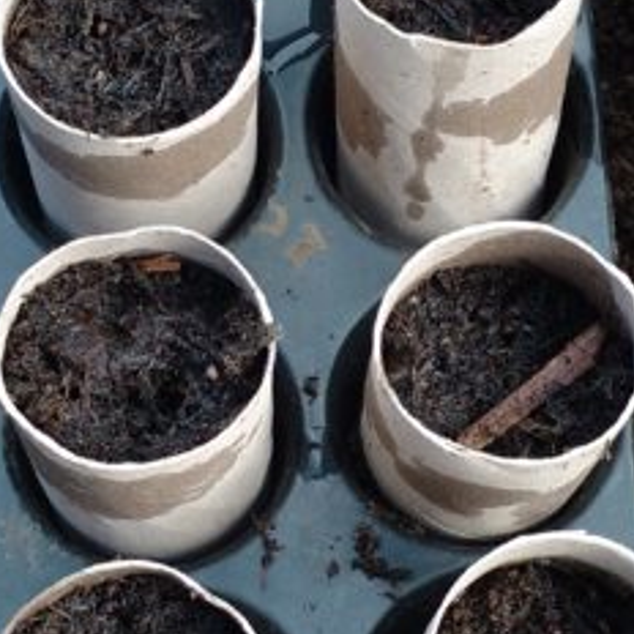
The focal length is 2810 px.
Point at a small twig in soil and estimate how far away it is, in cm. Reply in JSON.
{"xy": [536, 389], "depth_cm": 42.9}
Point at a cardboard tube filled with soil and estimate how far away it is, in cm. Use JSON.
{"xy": [140, 386], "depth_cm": 42.7}
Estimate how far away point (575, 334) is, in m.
0.436
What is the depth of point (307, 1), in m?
0.484
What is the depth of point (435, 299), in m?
0.437
